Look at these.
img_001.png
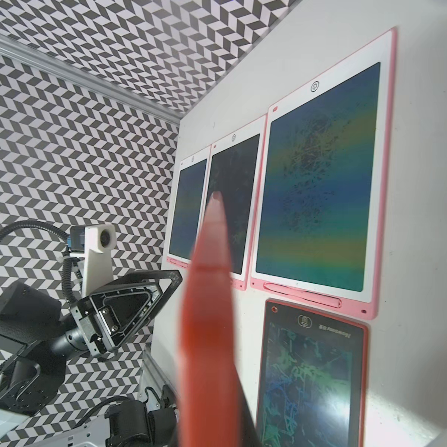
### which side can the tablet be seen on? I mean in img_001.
right

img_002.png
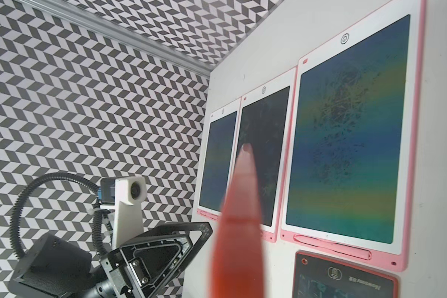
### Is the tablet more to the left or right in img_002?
right

